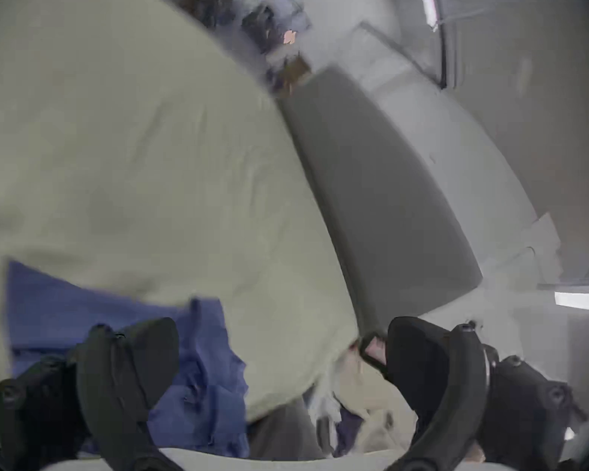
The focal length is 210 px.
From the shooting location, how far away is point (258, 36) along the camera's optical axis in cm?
465.7

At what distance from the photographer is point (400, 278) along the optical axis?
75.3 cm

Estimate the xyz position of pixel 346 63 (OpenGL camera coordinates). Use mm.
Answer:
(2064, 6341, -6042)

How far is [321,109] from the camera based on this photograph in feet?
3.56

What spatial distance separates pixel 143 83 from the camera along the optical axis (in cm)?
32.2

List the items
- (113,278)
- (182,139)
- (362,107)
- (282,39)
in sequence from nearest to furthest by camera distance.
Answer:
(113,278) → (182,139) → (362,107) → (282,39)

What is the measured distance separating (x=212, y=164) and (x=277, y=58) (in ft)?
24.95

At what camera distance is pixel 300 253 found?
625 mm

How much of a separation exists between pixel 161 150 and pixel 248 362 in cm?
41.3

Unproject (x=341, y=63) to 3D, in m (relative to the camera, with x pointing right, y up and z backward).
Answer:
(1.851, 6.283, -6.032)

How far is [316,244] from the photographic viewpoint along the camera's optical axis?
743mm

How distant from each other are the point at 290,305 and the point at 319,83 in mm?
1321

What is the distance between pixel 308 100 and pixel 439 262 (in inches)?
44.84

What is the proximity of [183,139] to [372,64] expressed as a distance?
9.03 m

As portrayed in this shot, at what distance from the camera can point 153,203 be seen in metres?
0.28

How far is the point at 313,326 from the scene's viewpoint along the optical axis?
1.702ft

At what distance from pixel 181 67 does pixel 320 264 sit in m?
0.83

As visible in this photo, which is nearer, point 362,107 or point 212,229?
point 212,229

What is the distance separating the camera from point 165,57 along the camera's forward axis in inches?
16.91

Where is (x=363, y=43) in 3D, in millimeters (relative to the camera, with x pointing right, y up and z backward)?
(2671, 6809, -5284)

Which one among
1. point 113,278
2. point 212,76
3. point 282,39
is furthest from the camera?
point 282,39

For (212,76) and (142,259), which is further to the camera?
(212,76)

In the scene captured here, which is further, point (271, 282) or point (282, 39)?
point (282, 39)
